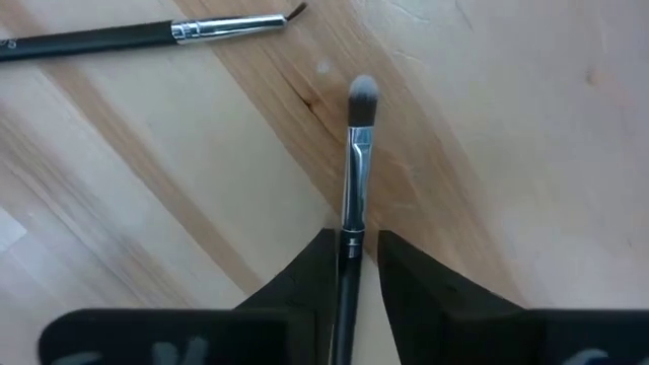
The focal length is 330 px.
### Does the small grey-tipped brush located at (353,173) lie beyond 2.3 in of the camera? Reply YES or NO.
YES

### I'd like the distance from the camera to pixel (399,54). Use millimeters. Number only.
78

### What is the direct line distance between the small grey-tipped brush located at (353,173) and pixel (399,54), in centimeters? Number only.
3.1

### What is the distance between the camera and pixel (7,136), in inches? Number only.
3.2

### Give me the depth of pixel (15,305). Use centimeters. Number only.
9.5

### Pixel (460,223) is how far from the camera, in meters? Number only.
0.092

